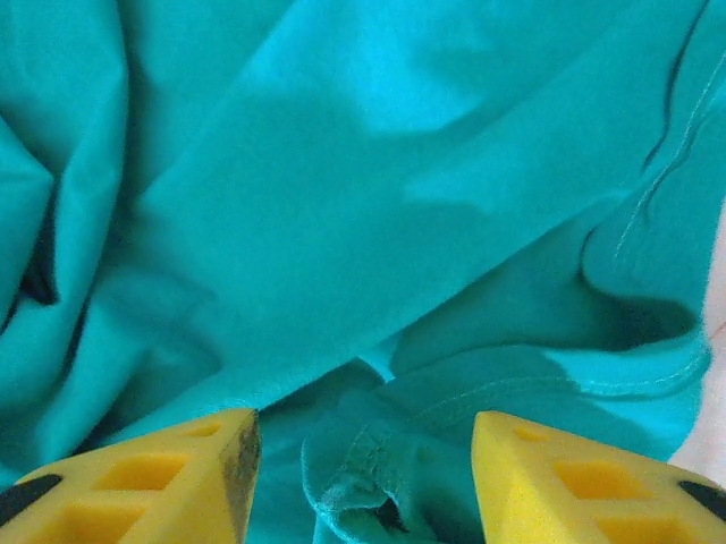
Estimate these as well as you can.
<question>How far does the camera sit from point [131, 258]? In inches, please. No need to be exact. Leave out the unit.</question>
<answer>6</answer>
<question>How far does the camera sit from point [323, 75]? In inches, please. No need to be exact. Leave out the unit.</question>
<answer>5</answer>
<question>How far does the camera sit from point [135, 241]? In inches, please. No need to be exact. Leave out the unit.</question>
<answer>6</answer>
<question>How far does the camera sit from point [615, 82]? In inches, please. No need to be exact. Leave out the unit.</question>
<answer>4</answer>
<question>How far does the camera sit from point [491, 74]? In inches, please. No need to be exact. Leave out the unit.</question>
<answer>4</answer>
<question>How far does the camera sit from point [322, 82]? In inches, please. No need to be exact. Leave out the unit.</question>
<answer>5</answer>
